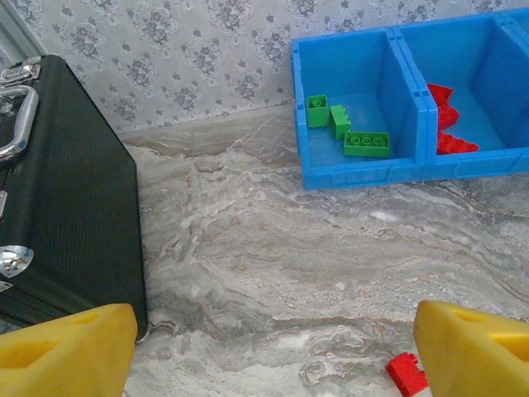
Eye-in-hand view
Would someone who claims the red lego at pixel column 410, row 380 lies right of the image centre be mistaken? no
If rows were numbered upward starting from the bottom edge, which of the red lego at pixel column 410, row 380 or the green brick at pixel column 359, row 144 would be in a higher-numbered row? the green brick
